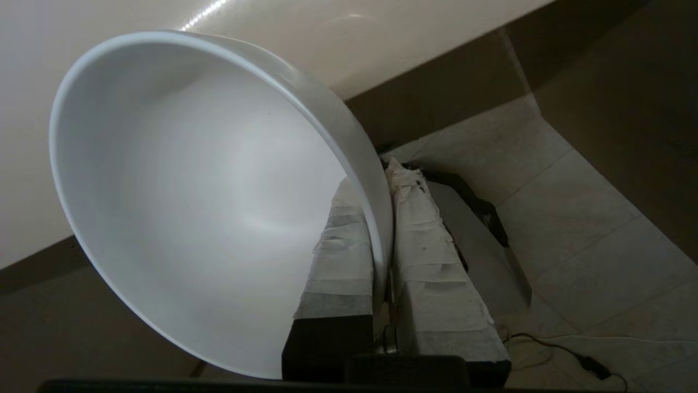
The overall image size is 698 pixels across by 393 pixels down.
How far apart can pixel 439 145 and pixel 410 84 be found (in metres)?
0.220

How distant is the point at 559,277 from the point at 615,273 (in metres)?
0.189

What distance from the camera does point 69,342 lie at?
0.946m

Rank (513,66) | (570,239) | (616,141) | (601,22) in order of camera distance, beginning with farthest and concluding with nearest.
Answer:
(570,239)
(513,66)
(616,141)
(601,22)

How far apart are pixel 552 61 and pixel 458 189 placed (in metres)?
0.431

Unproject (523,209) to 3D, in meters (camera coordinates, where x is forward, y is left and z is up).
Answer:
(1.233, -0.601, -0.038)

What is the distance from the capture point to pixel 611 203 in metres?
1.163

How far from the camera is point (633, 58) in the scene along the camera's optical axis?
341 mm

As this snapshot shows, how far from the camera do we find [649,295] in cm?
132.9

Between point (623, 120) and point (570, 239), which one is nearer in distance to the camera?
point (623, 120)

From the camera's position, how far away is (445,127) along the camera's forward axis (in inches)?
44.73

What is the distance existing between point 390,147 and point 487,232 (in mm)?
414

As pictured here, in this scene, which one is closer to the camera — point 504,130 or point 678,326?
point 504,130

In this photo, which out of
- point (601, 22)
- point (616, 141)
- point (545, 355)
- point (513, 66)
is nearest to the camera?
point (601, 22)

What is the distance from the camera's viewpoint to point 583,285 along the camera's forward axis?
1.362 metres

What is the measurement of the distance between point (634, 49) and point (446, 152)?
84.6cm

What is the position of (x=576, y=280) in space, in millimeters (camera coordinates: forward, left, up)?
(1355, -869, -315)

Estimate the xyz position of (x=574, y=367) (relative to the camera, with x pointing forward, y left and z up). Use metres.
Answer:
(1.600, -1.018, -0.765)

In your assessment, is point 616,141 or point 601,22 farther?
point 616,141

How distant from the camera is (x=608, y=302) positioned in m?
1.381

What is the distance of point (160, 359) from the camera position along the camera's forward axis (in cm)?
115.5

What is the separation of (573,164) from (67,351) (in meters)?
1.563

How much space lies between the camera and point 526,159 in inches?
44.82
